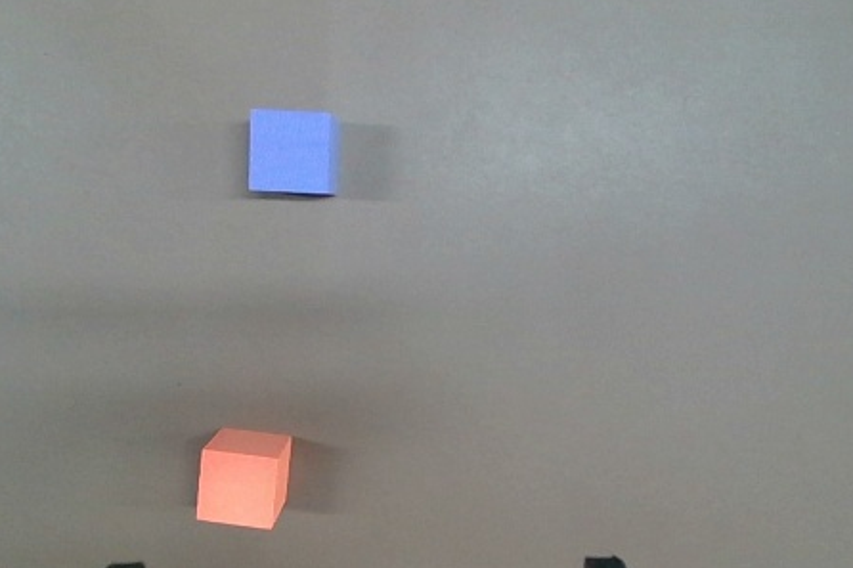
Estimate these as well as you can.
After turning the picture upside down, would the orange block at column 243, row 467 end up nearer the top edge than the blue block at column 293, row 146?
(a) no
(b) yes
b
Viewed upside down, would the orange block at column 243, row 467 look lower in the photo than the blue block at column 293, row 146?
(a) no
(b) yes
a
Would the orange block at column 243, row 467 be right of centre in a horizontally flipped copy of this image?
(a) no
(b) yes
b
